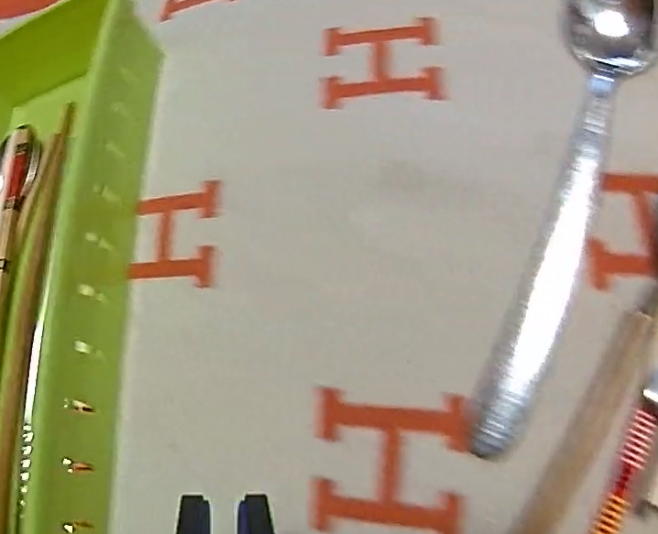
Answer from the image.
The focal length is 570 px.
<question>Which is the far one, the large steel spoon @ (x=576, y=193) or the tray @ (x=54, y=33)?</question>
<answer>The tray is more distant.</answer>
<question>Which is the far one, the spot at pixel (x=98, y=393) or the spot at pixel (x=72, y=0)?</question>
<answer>The spot at pixel (x=72, y=0) is more distant.</answer>
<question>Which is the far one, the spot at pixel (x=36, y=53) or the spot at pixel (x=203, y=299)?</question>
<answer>The spot at pixel (x=36, y=53) is more distant.</answer>
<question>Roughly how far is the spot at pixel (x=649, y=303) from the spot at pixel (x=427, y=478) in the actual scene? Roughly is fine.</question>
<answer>Roughly 3 inches.</answer>
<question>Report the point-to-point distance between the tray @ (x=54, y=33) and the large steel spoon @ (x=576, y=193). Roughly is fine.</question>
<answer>It's about 10 inches.</answer>
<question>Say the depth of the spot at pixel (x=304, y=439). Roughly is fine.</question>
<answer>Roughly 7 inches from the viewpoint.</answer>
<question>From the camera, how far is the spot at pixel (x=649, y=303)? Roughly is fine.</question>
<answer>Depth: 6 inches.</answer>
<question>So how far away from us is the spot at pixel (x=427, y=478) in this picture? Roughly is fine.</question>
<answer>The camera is 6 inches from the spot at pixel (x=427, y=478).</answer>
